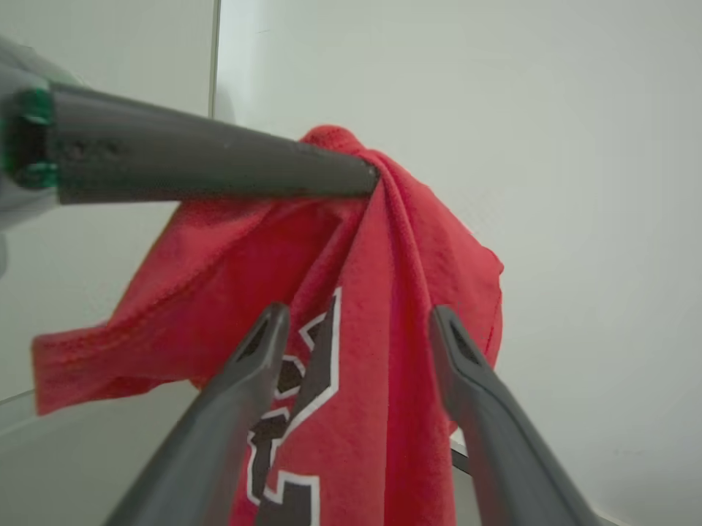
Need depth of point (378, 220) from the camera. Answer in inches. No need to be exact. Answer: About 5 in.
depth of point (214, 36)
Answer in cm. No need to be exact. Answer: About 83 cm.
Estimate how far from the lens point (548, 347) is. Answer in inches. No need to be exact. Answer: About 24 in.
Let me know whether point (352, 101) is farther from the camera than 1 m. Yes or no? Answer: No.
